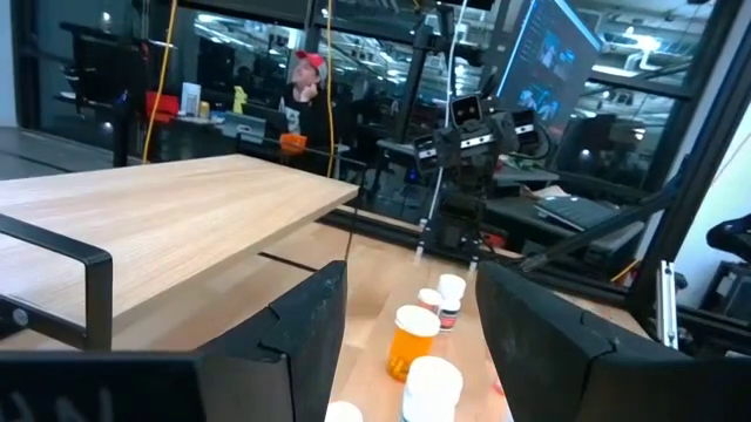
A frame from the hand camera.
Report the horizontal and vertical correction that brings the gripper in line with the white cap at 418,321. right by 2.9 centimeters, then down by 17.9 centimeters
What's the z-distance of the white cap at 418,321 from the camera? approximately 38.6 centimeters
